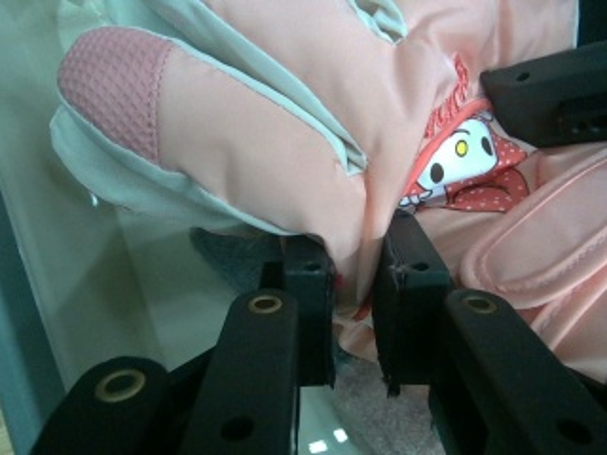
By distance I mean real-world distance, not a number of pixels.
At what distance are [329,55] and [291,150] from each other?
0.065ft

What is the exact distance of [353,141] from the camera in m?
0.080

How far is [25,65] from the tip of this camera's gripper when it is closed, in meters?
0.139

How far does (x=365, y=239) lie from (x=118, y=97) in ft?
0.172

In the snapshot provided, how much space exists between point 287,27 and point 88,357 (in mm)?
119

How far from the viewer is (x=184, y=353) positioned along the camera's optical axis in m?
0.144

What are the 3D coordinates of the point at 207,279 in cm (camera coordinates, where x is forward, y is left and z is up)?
(15.3, 3.5, -1.9)

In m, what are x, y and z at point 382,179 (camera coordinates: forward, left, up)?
(0.083, -0.016, 0.010)

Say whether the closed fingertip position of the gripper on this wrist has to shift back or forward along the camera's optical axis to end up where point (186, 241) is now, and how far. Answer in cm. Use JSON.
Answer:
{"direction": "forward", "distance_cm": 4.1}

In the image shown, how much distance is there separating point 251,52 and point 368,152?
0.095 feet

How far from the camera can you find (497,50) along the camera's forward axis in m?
0.095

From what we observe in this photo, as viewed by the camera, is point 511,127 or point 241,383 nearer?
point 241,383

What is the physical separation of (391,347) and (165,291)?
3.90 inches

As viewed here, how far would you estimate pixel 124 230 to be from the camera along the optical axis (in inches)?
5.98

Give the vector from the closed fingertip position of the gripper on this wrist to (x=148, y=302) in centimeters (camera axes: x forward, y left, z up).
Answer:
(3.6, 6.7, -1.9)

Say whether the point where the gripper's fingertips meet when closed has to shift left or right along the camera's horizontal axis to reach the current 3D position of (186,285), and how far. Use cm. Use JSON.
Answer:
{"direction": "left", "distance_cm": 5.4}

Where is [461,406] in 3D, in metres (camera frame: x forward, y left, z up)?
(0.066, -0.026, -0.029)

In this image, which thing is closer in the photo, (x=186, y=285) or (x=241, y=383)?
(x=241, y=383)

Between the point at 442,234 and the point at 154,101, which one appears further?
the point at 442,234

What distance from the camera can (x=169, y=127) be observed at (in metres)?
0.069

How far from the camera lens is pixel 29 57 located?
154mm

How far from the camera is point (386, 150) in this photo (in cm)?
8.2

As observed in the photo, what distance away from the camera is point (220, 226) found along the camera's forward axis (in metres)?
0.086

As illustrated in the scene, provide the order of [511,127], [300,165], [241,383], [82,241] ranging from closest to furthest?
[241,383] < [300,165] < [511,127] < [82,241]

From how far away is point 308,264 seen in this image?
0.251 ft

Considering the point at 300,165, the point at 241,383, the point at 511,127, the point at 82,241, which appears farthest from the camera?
the point at 82,241

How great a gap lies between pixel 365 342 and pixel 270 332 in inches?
1.61
